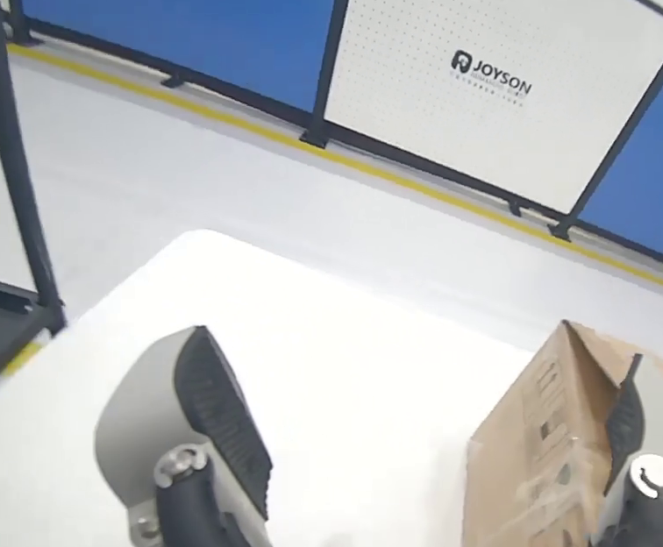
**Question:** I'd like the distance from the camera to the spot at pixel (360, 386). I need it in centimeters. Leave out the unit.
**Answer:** 39.2

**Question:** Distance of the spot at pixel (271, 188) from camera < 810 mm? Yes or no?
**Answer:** no

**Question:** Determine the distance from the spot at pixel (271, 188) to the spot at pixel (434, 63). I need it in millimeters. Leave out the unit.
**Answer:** 984

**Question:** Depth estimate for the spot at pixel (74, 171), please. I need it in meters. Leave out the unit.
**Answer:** 1.668

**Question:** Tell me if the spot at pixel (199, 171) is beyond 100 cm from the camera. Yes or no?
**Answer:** yes

